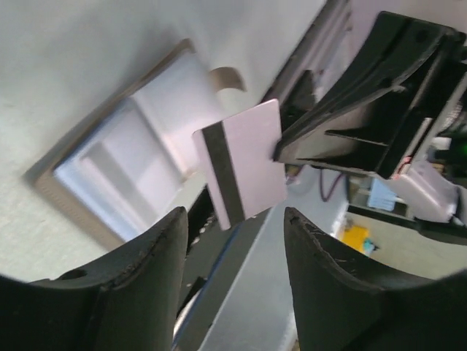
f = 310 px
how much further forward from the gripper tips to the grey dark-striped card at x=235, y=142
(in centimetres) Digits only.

4.8

